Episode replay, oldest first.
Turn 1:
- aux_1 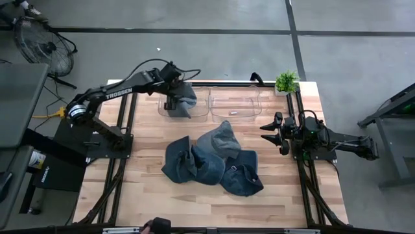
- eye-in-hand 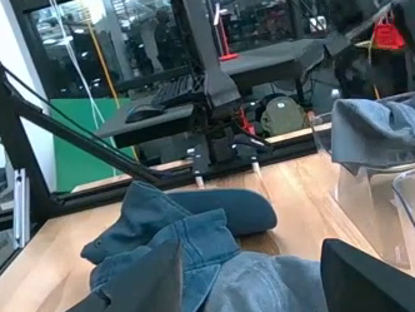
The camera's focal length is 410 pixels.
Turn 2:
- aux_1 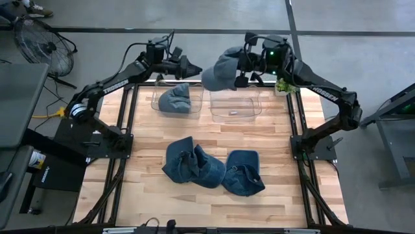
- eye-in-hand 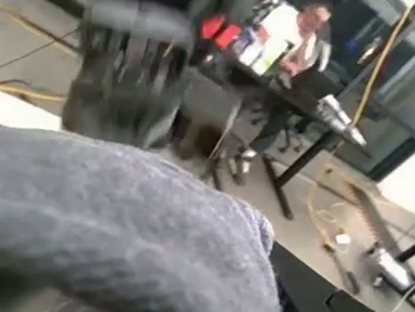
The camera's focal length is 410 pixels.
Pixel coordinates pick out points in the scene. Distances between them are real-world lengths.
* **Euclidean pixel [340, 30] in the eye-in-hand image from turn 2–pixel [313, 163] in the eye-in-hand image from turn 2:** 59 inches
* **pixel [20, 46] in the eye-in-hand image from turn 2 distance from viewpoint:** 105 inches
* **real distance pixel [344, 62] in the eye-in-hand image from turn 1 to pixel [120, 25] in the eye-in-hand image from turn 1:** 146 inches
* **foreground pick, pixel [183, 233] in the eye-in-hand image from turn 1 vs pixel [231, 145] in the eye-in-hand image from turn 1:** Pixel [183, 233] in the eye-in-hand image from turn 1
